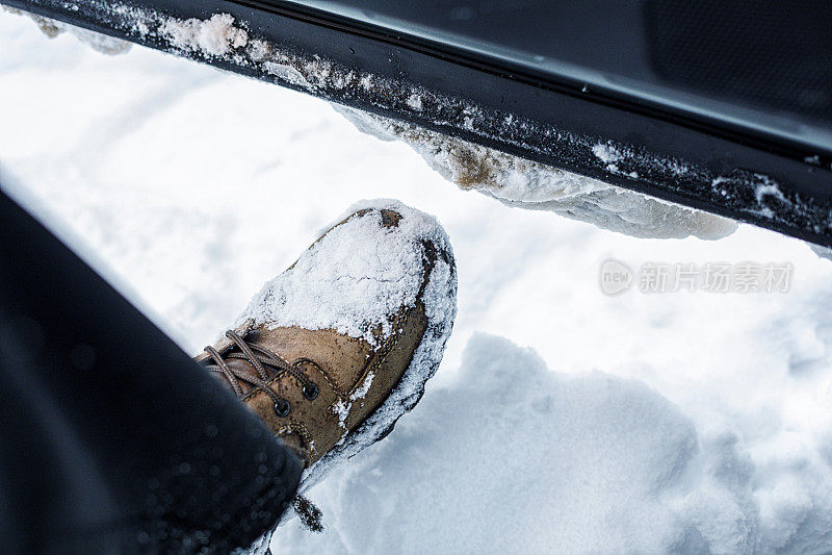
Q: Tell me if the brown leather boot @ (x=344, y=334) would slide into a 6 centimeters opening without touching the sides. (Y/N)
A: N
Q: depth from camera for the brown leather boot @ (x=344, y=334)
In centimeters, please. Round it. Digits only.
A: 52
